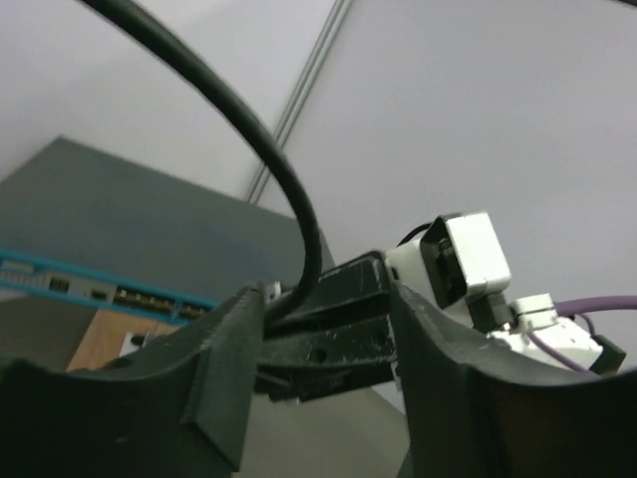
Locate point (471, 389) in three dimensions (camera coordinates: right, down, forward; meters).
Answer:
(0.025, 0.025, 0.065)

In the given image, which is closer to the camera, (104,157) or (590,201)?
(104,157)

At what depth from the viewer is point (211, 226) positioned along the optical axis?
55.9cm

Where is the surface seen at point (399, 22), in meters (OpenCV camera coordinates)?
(0.171, -0.489, 0.869)

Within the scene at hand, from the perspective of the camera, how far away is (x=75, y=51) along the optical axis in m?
0.531

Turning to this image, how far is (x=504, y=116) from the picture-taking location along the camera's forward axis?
783mm

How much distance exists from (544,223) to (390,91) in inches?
17.33

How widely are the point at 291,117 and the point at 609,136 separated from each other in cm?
69.3

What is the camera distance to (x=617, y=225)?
71.0 cm

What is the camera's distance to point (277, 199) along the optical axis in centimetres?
106.2

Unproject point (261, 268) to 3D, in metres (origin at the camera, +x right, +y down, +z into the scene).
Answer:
(-0.085, 0.039, 0.531)

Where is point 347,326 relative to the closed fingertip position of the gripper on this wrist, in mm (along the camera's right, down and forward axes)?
(12, 26, 56)

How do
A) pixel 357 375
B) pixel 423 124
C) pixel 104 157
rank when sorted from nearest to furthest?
pixel 357 375
pixel 104 157
pixel 423 124

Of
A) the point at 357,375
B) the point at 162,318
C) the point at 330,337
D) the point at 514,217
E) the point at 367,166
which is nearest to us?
the point at 330,337

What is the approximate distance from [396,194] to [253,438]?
58.7 cm

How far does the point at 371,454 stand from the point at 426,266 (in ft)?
2.230

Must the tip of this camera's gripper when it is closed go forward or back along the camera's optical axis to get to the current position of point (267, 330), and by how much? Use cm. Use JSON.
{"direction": "forward", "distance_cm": 6.2}

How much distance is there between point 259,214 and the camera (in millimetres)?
665

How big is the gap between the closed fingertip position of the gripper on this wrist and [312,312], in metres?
0.065

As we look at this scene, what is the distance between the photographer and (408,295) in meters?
0.127

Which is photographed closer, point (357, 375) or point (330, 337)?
point (330, 337)

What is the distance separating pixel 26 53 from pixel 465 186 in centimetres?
77.4

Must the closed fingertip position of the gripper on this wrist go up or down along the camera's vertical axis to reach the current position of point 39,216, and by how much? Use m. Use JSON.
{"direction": "up", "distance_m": 0.044}

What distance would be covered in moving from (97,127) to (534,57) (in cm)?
80.6

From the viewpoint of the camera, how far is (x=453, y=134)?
2.739ft

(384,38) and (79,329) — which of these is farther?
(384,38)

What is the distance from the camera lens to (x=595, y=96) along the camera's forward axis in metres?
0.705
